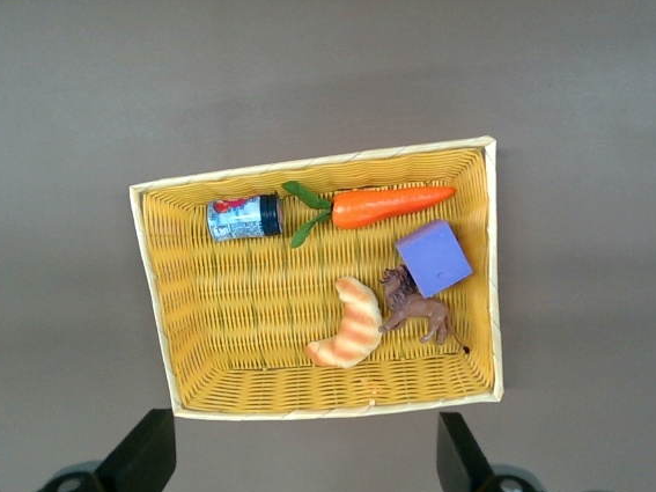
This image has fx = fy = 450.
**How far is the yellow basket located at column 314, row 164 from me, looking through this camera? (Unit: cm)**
Around 47.0 centimeters.

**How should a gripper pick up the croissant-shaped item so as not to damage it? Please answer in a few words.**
Grip gently across its middle.

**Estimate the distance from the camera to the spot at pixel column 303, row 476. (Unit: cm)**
Somewhere near 59.8 centimeters.

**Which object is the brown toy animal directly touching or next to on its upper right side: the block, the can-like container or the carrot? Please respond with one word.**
Block

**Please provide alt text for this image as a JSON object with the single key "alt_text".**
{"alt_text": "A yellow wicker basket with a pale rim on a grey surface, holding a carrot, a small cylindrical container, a purple block, a toy lion and a croissant-shaped item."}

